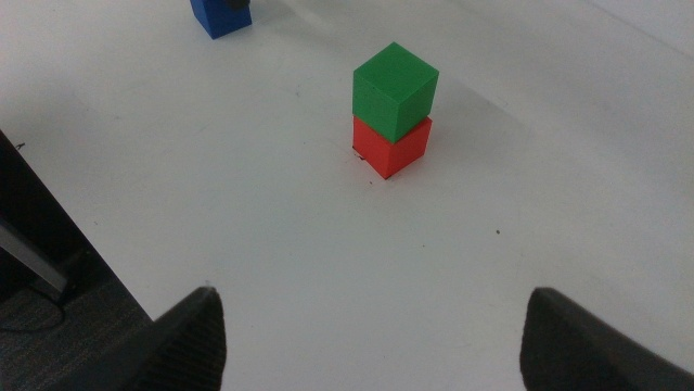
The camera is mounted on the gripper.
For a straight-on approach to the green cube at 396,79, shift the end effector 0.03 metres to the right and 0.02 metres up.
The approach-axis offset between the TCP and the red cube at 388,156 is 0.32 metres.
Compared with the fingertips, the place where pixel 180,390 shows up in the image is lower.
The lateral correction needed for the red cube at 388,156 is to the right.
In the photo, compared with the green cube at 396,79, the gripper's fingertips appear lower.
